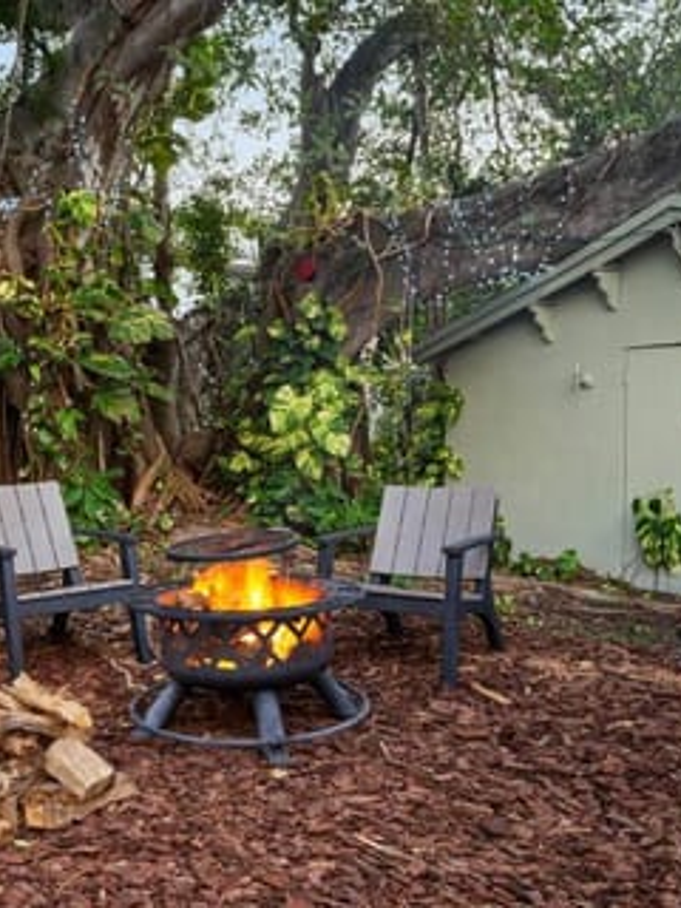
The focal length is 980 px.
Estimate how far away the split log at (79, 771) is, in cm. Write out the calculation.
Opposite edges: (49, 744), (105, 791)
Physical span ~ 19.7 cm
Apparent span = sqrt((105 - 49)**2 + (791 - 744)**2) = 73 px
Depth = focal length * physical span / apparent span = 980 * 19.7 / 73 = 264.5 cm
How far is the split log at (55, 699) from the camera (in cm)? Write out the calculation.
Opposite edges: (10, 682), (93, 724)
Physical span ~ 27.4 cm
Apparent span = sqrt((93 - 10)**2 + (724 - 682)**2) = 93 px
Depth = focal length * physical span / apparent span = 980 * 27.4 / 93 = 288.7 cm
